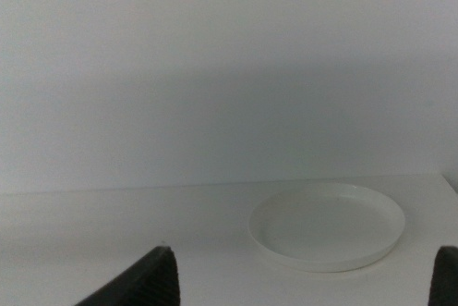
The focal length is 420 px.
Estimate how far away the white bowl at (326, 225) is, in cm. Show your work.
Physical span ~ 18.1 cm
Opposite edges: (249, 227), (404, 227)
Span in pixels = 404 - 249 = 155 px
Depth = focal length * physical span / span in pixels = 420 * 18.1 / 155 = 49.0 cm
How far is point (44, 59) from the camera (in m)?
0.601
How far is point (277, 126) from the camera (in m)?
0.626
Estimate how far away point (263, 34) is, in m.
0.576
